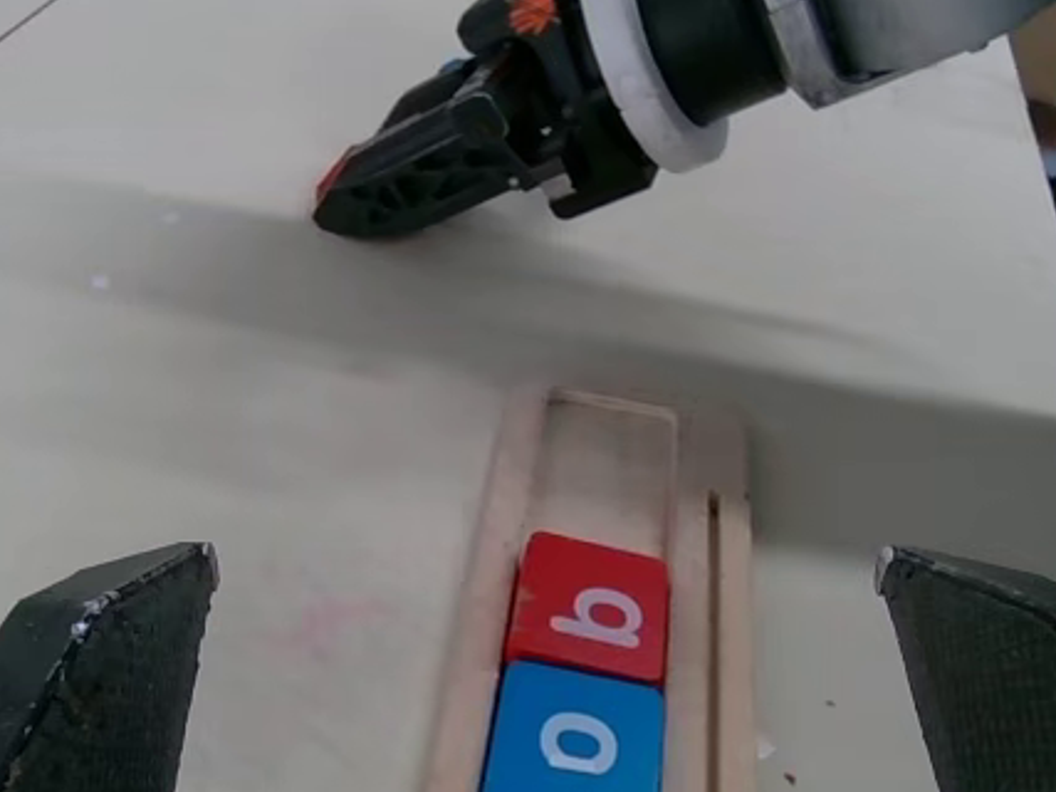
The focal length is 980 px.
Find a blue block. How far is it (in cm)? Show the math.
Location: (572, 775)
Endpoints: (490, 740), (660, 774)
Span in pixels = √((660 - 490)² + (774 - 740)²) = 173 px
True span ≈ 2.9 cm
Distance from the camera = focal length · true span / span in pixels = 980 · 2.9 / 173 = 16.4 cm
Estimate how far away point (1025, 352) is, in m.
0.273
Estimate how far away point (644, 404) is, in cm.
23.2
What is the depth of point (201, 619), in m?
0.095
